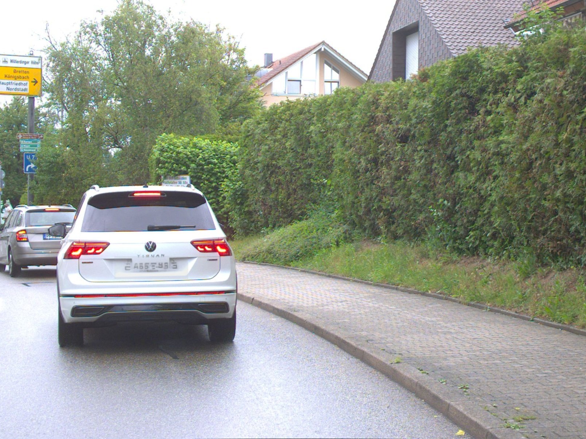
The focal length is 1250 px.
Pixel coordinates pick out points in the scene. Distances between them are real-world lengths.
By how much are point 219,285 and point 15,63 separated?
35.8 m

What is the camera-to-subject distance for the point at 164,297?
11874 millimetres

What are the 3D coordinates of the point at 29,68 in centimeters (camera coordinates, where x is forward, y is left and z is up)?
(4624, 972, 554)

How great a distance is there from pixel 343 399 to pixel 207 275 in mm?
2878

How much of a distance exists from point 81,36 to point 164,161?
15508 millimetres

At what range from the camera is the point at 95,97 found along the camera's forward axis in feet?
145

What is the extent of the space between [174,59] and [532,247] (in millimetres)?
31082

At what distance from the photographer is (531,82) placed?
1555 centimetres

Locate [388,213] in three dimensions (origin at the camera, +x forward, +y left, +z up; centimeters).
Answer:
(2188, -167, 11)

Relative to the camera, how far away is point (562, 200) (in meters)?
14.0

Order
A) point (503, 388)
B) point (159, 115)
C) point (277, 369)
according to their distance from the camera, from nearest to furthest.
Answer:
point (503, 388), point (277, 369), point (159, 115)

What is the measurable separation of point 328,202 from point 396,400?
18365mm

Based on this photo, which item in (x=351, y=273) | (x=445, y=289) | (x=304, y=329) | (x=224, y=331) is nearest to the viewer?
(x=224, y=331)

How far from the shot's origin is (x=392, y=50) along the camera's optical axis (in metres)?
54.7

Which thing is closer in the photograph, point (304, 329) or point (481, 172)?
point (304, 329)

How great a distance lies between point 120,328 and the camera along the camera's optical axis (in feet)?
40.9

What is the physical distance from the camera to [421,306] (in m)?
15.8

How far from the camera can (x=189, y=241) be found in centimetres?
1200

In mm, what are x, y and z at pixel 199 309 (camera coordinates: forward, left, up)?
(11884, 888, -849)

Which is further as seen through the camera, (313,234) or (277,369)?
(313,234)

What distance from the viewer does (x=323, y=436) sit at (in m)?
8.02

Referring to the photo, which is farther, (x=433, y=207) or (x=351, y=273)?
(x=351, y=273)

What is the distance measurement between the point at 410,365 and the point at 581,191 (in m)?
4.14
